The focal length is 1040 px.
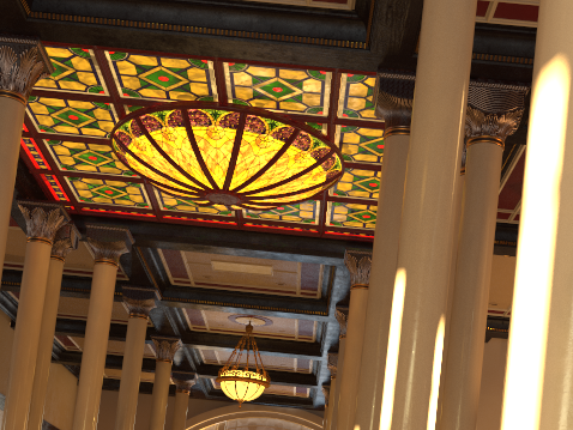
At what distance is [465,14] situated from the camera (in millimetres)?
7251

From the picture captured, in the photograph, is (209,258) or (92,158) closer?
(92,158)

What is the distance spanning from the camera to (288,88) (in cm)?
1198

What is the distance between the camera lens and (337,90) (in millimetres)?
11833

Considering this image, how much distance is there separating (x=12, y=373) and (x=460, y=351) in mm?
7404

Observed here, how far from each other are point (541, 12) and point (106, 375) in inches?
1140

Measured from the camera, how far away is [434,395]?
6471mm

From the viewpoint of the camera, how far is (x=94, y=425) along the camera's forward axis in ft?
50.5

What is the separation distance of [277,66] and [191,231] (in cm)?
570

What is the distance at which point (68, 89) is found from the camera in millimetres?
12593

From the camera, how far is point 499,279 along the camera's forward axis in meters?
17.8

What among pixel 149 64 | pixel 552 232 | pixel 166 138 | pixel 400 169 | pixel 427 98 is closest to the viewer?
pixel 552 232

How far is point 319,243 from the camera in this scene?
1661cm

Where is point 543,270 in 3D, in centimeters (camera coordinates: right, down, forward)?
(60, 13, 249)

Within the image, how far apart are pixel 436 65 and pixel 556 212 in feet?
15.5

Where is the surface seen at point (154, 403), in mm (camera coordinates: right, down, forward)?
(-2918, 4099, 22923)

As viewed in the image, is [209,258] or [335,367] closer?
[209,258]

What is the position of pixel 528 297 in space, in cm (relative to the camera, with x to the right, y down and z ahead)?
(57, 19, 250)

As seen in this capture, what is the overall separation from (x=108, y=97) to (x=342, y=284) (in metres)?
6.57

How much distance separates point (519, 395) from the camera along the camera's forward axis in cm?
242

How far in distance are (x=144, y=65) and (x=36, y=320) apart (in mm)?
4866

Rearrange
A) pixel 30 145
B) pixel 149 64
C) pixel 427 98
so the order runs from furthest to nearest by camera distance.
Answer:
pixel 30 145
pixel 149 64
pixel 427 98

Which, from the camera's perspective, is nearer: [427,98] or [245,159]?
[427,98]
